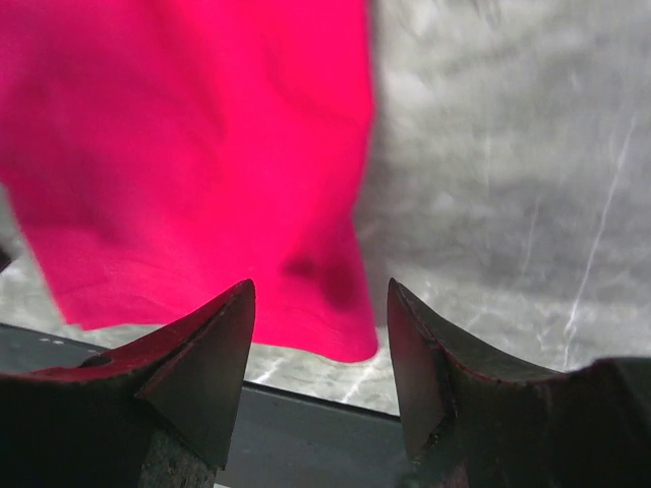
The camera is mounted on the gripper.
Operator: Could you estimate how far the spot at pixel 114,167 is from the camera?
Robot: Looks like 18cm.
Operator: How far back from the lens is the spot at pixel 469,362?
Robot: Somewhere near 7cm.
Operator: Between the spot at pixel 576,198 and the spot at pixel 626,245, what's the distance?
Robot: Roughly 3cm.
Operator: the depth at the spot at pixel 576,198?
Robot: The camera is 14cm from the spot at pixel 576,198.
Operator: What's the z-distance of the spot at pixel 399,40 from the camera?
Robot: 13cm from the camera.
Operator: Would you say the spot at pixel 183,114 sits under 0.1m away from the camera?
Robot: no
